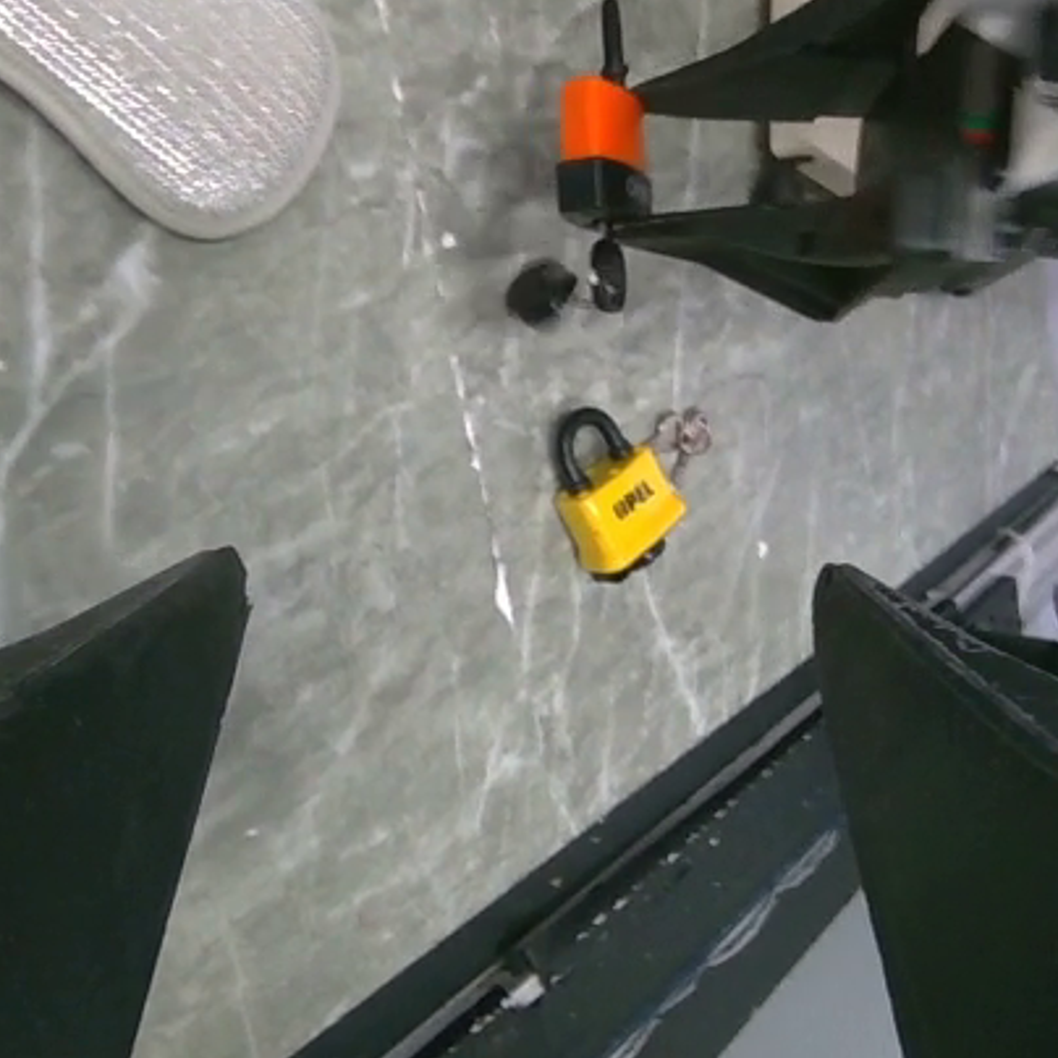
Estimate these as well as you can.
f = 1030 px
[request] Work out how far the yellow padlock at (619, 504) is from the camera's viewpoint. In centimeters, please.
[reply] Roughly 41.8 centimeters
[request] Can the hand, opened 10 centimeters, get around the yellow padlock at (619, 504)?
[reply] Yes
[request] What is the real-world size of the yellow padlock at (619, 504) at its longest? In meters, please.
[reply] Roughly 0.070 meters
